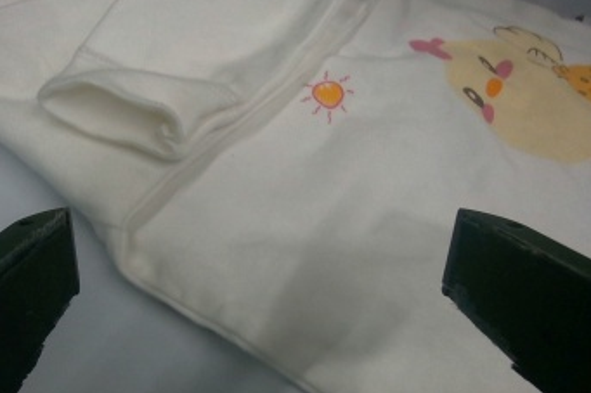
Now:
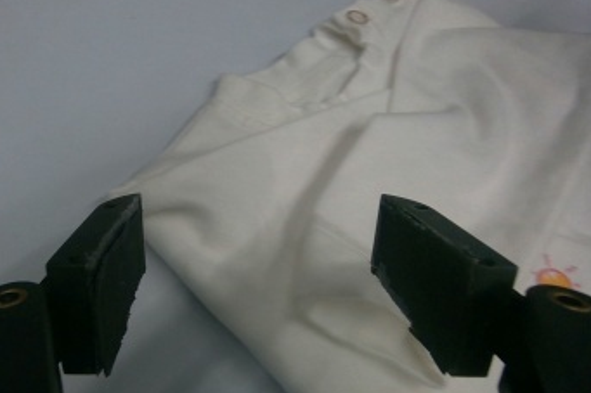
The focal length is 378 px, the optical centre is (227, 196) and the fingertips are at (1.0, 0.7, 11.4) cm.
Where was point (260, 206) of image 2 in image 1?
[42, 52]
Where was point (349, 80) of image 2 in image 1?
out of view
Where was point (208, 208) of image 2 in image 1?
out of view
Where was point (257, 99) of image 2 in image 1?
out of view
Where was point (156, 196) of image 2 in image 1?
out of view
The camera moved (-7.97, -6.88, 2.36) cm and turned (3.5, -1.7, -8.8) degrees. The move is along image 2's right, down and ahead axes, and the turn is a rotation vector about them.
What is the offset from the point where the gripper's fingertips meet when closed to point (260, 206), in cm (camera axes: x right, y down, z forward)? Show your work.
Same point in image 1: (42, 52)
Lens distortion: small
Without the rotation = (42, 52) rotated by (-3.5, 1.7, 8.8) degrees = (81, 55)
Parallax in x = 81 - 260 = -179 px
Pixels from centre = 81 - 227 = -146 px
Depth = (focal length × move right - pixels from centre × move ahead) / parallax = (378 × (-7.97) - (-146) × 2.36) / (-179) = (-3012.66 - (-344.56)) / (-179) = -2668.1 / (-179) = 14.9 cm
Right of the camera = (x - centre x) × depth / focal length = (260 - 227) × 14.9 / 378 = 1.3 cm
Down from the camera = (y - centre y) × depth / focal length = (206 - 196) × 14.9 / 378 = 0.4 cm
Offset = (right, down, depth) - fingertips = (1.3, 0.4, 14.9) - (1.0, 0.7, 11.4) = (0.3, -0.3, 3.5) cm
Between the fingers? no
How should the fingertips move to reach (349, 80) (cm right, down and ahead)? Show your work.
Same point in image 1: out of view, so can't triangulate
Depth by eye ≈ 19.4 cm
Right of the camera = (x - centre x) × depth / focal length = (349 - 227) × 19.4 / 378 = 6.3 cm
Down from the camera = (y - centre y) × depth / focal length = (80 - 196) × 19.4 / 378 = -6.0 cm
Offset = (right, down, depth) - fingertips = (6.3, -6.0, 19.4) - (1.0, 0.7, 11.4) = (5.3, -6.7, 8.0) cm
Between the fingers? no
